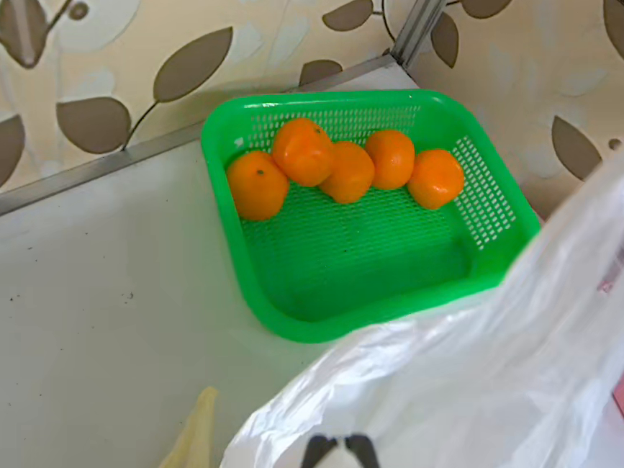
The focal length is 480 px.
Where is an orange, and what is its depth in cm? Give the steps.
Pixel: (389, 145)
Opposite edges: (386, 130), (397, 187)
Span in the image = sqrt((397 - 386)**2 + (187 - 130)**2) = 58 px
Real span ~ 7.1 cm
Distance = focal length * real span / span in the image = 480 * 7.1 / 58 = 58.8 cm
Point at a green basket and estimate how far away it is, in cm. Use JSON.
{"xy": [340, 268], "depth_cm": 56.7}
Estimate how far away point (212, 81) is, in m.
0.60
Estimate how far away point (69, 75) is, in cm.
45.4
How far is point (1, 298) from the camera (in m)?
0.43
